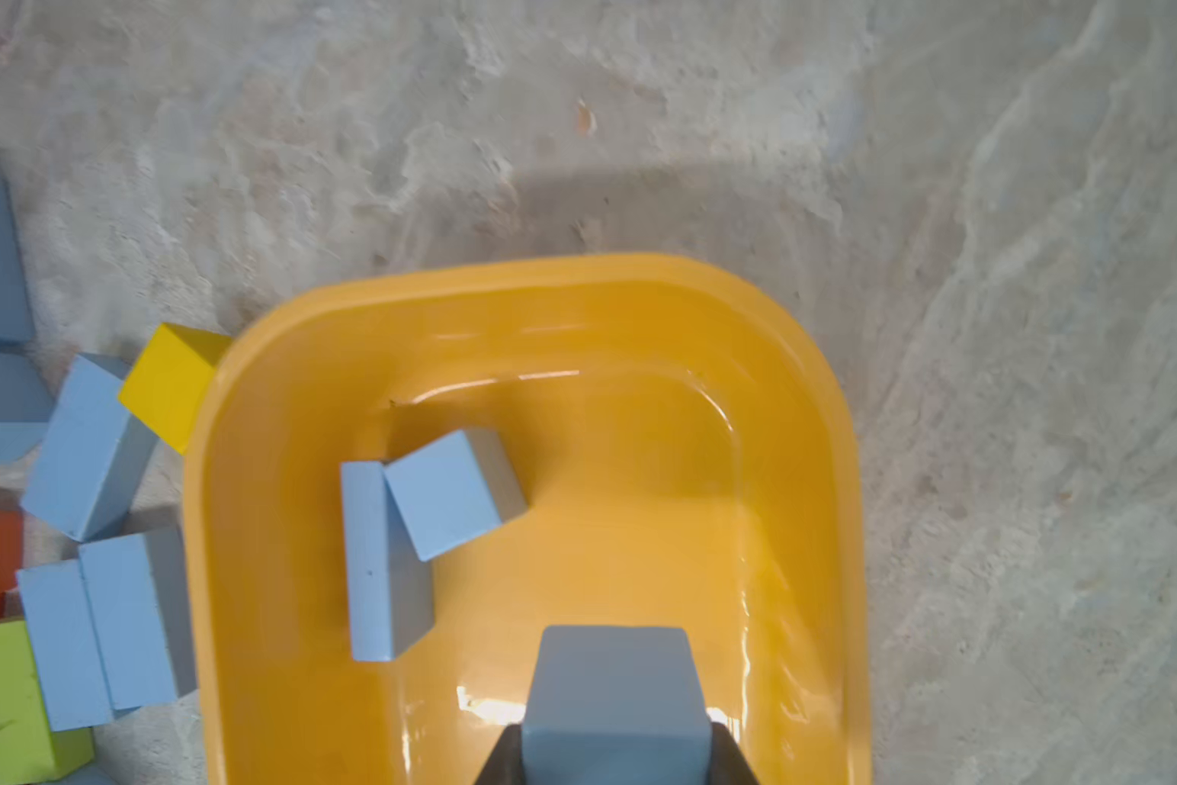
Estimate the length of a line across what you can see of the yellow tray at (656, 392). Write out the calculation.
True span ≈ 16.6 cm
Edge pixels: (191, 585), (863, 565)
Apparent span = √((863 − 191)² + (585 − 565)²) = 672 px
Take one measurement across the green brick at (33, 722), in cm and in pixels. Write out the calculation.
True span ≈ 6.2 cm
Edge pixels: (10, 618), (46, 780)
Apparent span = √((46 − 10)² + (780 − 618)²) = 166 px
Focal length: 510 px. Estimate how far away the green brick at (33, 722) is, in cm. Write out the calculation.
Distance = focal length × true span / apparent span = 510 × 6.2 / 166 = 19.0 cm
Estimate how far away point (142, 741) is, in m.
0.214
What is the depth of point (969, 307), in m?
0.169
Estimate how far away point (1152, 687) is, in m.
0.169
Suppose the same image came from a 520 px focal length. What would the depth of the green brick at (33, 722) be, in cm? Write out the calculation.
Distance = focal length × true span / apparent span = 520 × 6.2 / 166 = 19.4 cm
